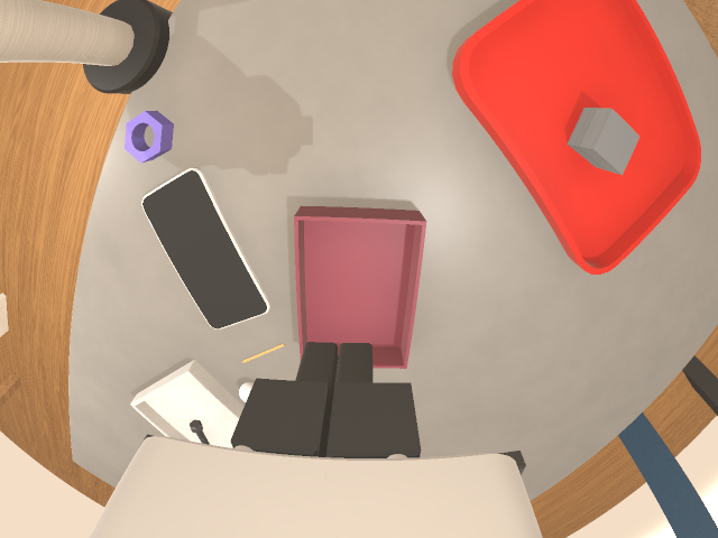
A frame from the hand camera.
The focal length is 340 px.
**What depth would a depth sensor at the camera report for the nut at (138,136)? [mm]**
239mm

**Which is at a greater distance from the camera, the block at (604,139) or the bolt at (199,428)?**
the bolt

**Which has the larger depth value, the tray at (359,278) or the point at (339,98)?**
the tray at (359,278)

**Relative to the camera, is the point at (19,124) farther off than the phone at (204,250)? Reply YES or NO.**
YES

